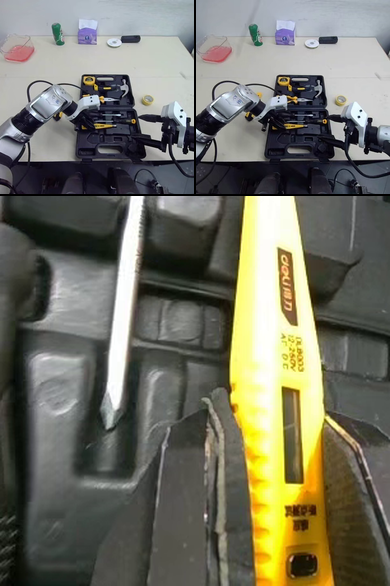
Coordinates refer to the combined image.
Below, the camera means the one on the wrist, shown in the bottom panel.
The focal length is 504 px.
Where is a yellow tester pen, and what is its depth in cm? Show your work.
Position in the image: (273, 352)
Opposite edges: (231, 406), (323, 400)
Apparent size = √((323 − 231)² + (406 − 400)²) = 92 px
Actual size ≈ 1.7 cm
Distance from the camera = focal length × actual size / apparent size = 504 × 1.7 / 92 = 9.3 cm
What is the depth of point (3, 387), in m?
0.096
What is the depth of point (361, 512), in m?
0.069
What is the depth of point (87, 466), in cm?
10.1
